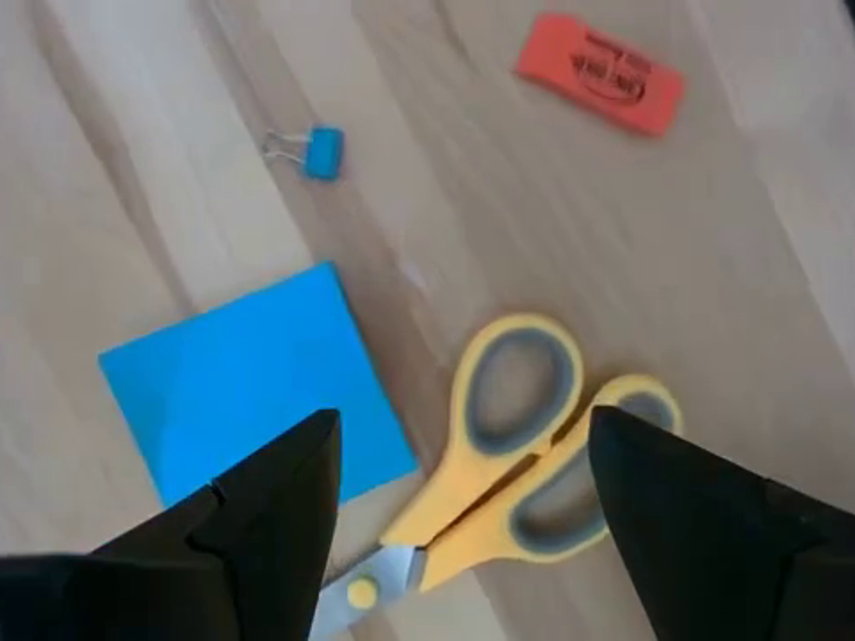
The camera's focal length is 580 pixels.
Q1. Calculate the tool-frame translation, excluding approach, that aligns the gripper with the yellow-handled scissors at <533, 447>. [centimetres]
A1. 2.7 cm to the right; 3.7 cm down

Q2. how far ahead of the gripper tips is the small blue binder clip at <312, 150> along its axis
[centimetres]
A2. 8.0 cm

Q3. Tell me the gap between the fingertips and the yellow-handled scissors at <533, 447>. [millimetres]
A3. 69 mm

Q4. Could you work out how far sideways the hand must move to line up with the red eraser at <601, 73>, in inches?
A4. 1.8 in to the right

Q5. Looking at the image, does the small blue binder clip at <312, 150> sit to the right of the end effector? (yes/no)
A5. No

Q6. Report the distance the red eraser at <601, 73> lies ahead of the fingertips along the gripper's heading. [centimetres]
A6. 8.3 cm

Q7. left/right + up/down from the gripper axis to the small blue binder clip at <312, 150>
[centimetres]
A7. 3.9 cm to the left; 4.6 cm up

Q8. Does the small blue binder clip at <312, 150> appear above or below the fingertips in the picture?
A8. Above

